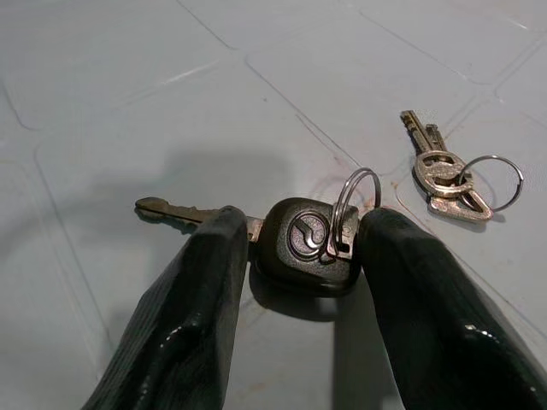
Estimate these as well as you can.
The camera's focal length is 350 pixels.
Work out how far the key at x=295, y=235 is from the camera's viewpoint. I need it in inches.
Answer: 4.0
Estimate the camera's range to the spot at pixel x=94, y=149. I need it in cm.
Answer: 13.3
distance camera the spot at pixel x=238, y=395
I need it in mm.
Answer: 89
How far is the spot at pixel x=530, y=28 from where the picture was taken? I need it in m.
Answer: 0.227
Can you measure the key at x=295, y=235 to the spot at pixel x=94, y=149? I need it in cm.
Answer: 8.8
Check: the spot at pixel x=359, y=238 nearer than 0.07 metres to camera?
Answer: No.
